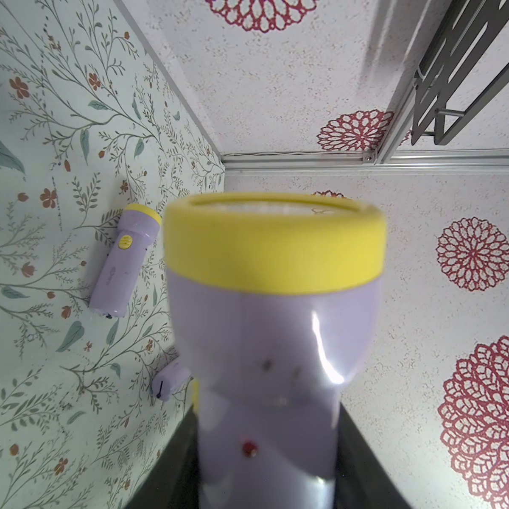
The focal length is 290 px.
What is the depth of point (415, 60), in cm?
43.2
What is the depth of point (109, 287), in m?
0.290
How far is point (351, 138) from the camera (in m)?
0.661
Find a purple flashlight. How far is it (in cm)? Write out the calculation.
Position in the image: (138, 227)
Endpoints: (103, 313), (146, 206)
Span in pixels = sqrt((146 - 103)^2 + (313 - 206)^2) = 115 px
True span: about 11.7 cm
Distance from the camera = focal length * true span / span in pixels = 290 * 11.7 / 115 = 29.5 cm
